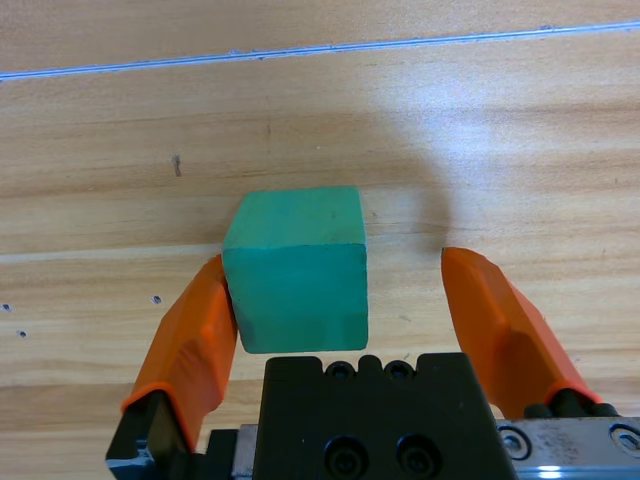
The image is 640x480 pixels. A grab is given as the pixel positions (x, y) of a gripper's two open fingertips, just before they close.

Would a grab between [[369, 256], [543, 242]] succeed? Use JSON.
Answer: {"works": false, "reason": "finger_hits_object"}

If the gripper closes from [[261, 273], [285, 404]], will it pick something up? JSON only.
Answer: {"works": false, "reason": "finger_hits_object"}

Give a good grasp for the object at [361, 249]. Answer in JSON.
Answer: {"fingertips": [[223, 255], [392, 243]]}

